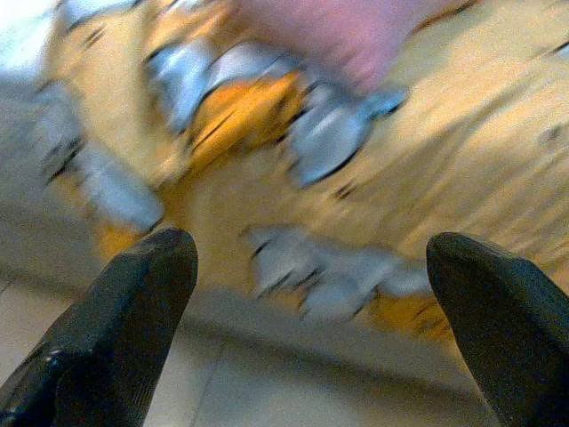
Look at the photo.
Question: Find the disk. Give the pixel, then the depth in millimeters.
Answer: no disk visible

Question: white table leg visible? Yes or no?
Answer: no

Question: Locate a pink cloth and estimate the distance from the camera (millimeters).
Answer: (x=346, y=35), 292 mm

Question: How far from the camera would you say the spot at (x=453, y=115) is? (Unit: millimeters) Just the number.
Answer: 303

